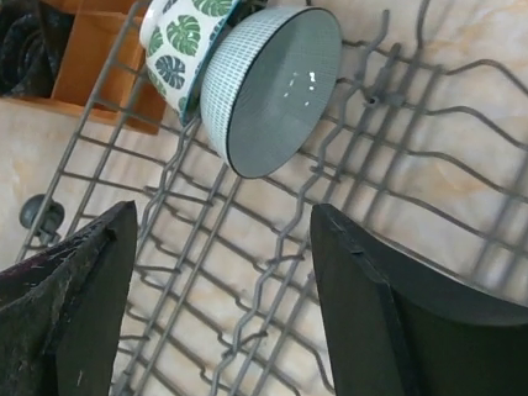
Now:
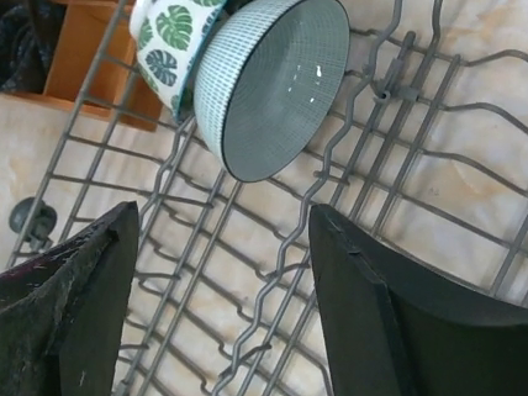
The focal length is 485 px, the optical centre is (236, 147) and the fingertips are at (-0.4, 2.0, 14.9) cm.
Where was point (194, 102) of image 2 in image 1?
[200, 103]
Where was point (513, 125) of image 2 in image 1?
[489, 127]
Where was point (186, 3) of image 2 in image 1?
[195, 13]
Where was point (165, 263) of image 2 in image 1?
[167, 258]
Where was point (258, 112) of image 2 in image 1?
[257, 115]
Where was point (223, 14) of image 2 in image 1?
[226, 25]
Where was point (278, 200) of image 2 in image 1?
[274, 198]
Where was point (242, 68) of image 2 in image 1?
[247, 72]
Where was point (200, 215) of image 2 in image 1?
[200, 213]
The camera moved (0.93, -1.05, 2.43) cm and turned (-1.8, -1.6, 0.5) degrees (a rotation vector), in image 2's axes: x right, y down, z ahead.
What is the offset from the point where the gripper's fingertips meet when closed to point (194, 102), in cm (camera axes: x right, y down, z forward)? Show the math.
Match in image 1: (200, 103)
Lens distortion: small
Without the rotation = (200, 103) rotated by (1.8, 1.6, -0.5) degrees = (213, 88)
Parallax in x = 213 − 194 = 19 px
Pixels from centre = 213 − 236 = -23 px
Depth = (focal length × move right − pixels from centre × move ahead) / parallax = (485 × 0.93 − (-23) × 2.43) / 19 = (451.05 − (-55.89)) / 19 = 506.94 / 19 = 26.7 cm
Right of the camera = (x − centre x) × depth / focal length = (194 − 236) × 26.7 / 485 = -2.3 cm
Down from the camera = (y − centre y) × depth / focal length = (102 − 147) × 26.7 / 485 = -2.5 cm
From the fingertips = (right, down, depth) − fingertips = (-2.3, -2.5, 26.7) − (-0.4, 2.0, 14.9) = (-1.9, -4.5, 11.8) cm
Would the fingertips close on that exact spot? no
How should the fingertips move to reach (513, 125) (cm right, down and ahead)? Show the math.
Match in image 1: (489, 127)
Lens distortion: small
Without the rotation = (489, 127) rotated by (1.8, 1.6, -0.5) degrees = (507, 109)
Parallax in y = 109 − 125 = -16 px
Pixels from centre = 109 − 147 = -38 px
Depth = (focal length × move down − pixels from centre × move ahead) / parallax = (485 × (-1.05) − (-38) × 2.43) / (-16) = (-509.25 − (-92.34)) / (-16) = -416.91 / (-16) = 26.1 cm
Right of the camera ≈ 15.1 cm
Down from the camera ≈ -1.2 cm
From the fingertips = (right, down, depth) − fingertips = (15.1, -1.2, 26.1) − (-0.4, 2.0, 14.9) = (15.5, -3.2, 11.2) cm
Would the fingertips close on that exact spot? no
